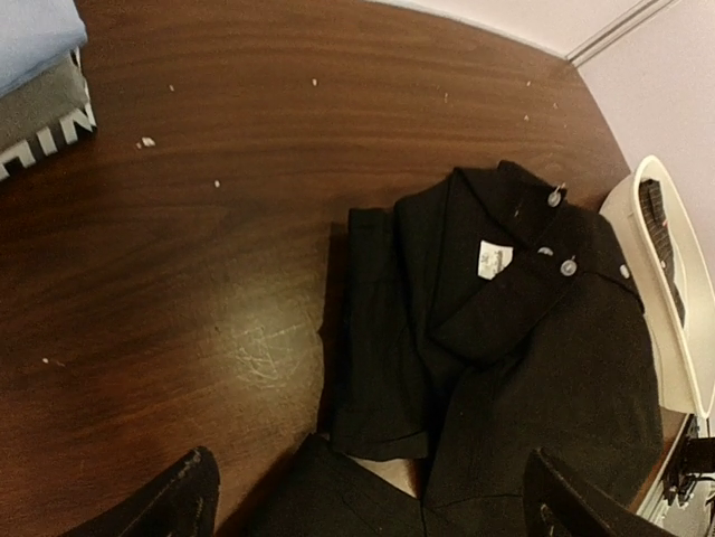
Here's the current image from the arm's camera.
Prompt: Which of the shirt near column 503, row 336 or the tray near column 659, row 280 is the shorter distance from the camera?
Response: shirt

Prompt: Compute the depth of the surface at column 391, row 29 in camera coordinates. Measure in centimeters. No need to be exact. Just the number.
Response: 34

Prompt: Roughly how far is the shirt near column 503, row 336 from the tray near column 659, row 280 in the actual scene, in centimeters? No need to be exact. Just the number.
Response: 25

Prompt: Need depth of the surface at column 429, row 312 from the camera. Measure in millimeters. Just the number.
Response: 249

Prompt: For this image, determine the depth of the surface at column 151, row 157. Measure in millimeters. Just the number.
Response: 198

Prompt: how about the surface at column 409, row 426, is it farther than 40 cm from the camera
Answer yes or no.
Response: No.

